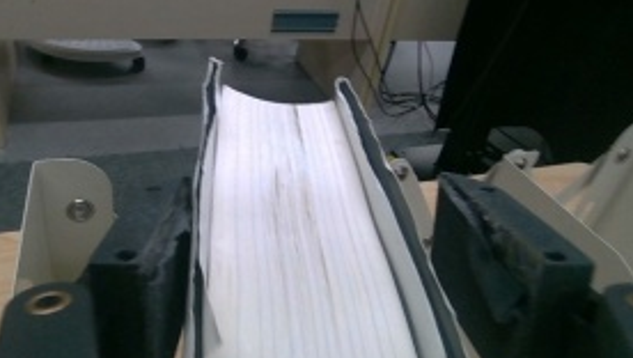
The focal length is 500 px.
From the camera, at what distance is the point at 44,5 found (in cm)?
115.1

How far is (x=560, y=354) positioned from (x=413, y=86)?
6.432 ft

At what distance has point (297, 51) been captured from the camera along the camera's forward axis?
82.64 inches

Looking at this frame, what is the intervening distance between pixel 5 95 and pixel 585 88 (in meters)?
1.652

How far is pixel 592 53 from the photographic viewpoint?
138.7 centimetres

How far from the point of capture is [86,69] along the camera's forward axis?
174.3 cm

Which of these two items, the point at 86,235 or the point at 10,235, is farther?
the point at 10,235

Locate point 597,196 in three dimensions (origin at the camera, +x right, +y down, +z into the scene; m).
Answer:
(0.159, 0.010, 0.301)

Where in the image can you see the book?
[315, 288]

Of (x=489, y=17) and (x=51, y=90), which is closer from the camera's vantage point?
(x=489, y=17)

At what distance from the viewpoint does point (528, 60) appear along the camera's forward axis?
1.457 m

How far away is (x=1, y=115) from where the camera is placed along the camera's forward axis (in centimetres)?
131.5

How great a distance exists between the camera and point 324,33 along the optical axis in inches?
60.27

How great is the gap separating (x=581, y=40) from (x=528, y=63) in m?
0.134

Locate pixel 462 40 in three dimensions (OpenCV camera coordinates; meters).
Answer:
(0.412, -0.398, 1.484)

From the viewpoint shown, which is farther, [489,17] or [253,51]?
[253,51]

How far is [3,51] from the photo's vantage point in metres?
1.441

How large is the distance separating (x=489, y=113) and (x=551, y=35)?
26.2 cm
